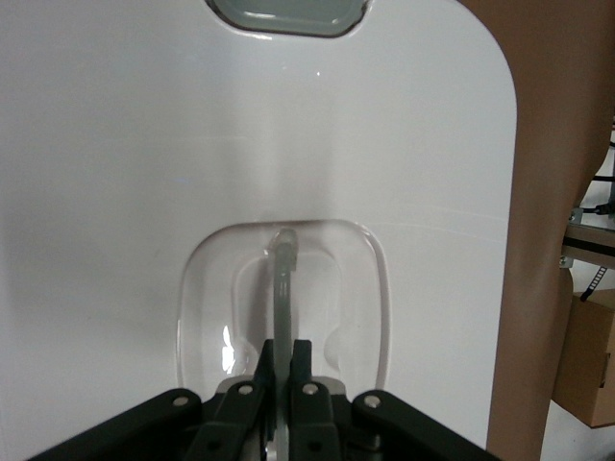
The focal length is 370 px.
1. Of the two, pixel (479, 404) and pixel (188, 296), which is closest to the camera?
I'd say pixel (188, 296).
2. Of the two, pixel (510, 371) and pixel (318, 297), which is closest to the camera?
I'd say pixel (318, 297).
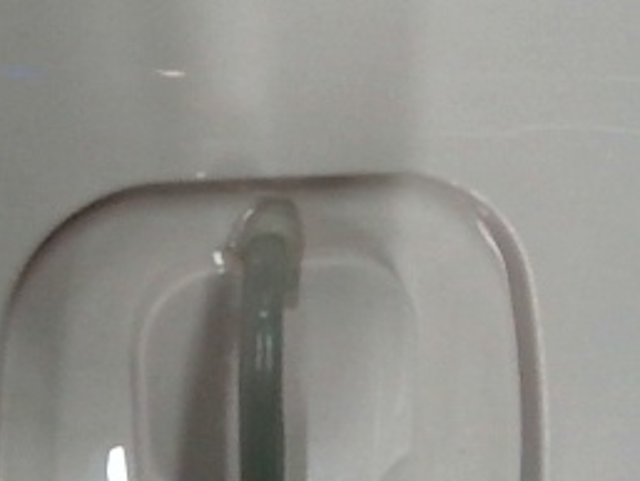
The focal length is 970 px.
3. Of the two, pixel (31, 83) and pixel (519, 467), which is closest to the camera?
I'd say pixel (31, 83).
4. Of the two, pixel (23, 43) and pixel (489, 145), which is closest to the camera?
I'd say pixel (23, 43).
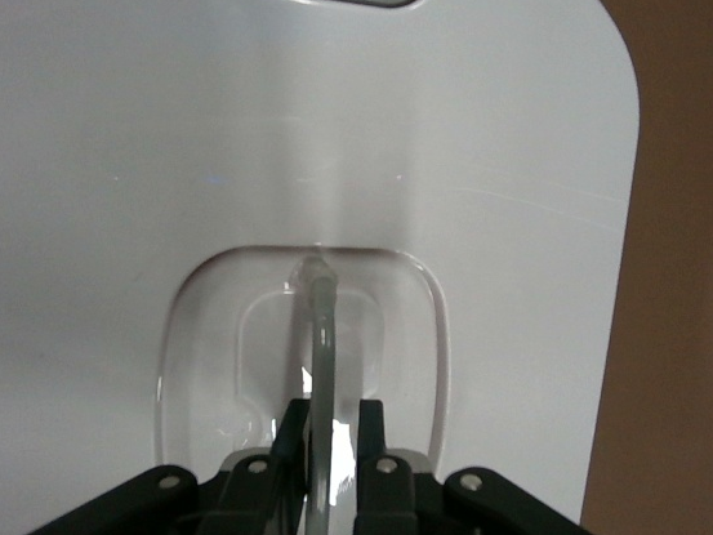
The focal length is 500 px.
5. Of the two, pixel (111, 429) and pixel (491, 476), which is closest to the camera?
I'd say pixel (491, 476).
